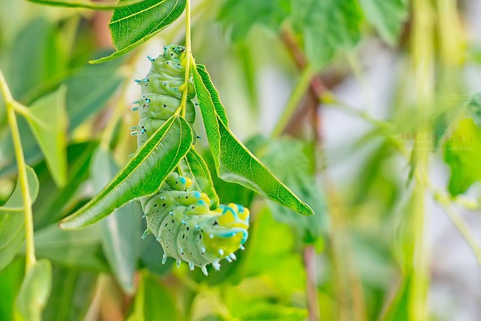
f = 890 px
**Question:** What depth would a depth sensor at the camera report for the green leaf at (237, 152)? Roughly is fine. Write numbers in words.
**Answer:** thirty centimetres

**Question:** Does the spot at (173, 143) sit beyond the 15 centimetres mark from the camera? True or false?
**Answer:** true

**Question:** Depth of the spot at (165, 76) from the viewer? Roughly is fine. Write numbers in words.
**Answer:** thirty-three centimetres

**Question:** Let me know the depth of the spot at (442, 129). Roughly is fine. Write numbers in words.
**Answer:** forty centimetres

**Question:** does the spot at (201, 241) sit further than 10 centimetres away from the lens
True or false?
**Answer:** true

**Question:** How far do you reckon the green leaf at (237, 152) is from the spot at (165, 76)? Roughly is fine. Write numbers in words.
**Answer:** five centimetres

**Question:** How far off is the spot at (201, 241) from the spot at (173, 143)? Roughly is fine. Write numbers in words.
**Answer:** three centimetres

